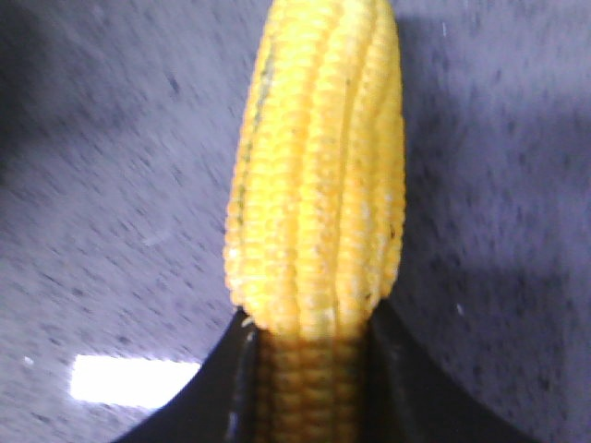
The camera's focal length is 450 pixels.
Compare pixel 458,221 with pixel 254,84: which one is closer to the camera?
Pixel 254,84.
Please report the distance between the lens and pixel 79,266. I need it in cm.
17.6 cm.
What's farther from the viewpoint: pixel 0,241 or pixel 275,294?
Pixel 0,241.
Pixel 310,216 and pixel 498,101: which one is nearer to the camera?
Pixel 310,216.
